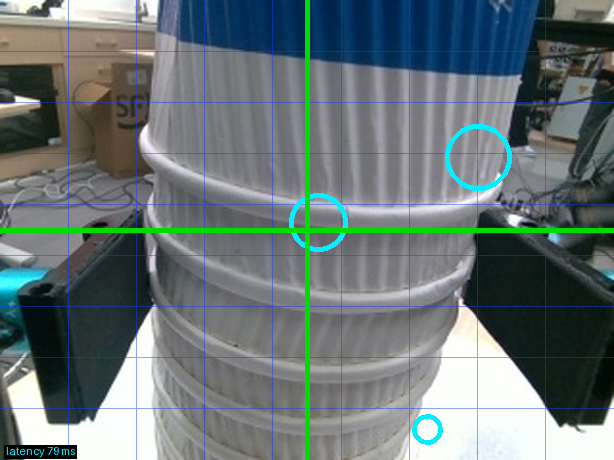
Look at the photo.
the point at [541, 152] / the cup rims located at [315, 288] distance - 478 cm
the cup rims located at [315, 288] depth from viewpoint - 6 cm
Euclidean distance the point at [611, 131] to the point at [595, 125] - 10 cm
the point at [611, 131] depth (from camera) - 256 cm
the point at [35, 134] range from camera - 224 cm
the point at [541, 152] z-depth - 421 cm
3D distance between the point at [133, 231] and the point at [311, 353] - 5 cm
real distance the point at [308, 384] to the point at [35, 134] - 273 cm
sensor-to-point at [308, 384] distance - 7 cm
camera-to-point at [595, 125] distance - 264 cm
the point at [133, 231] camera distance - 9 cm
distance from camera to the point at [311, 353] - 7 cm
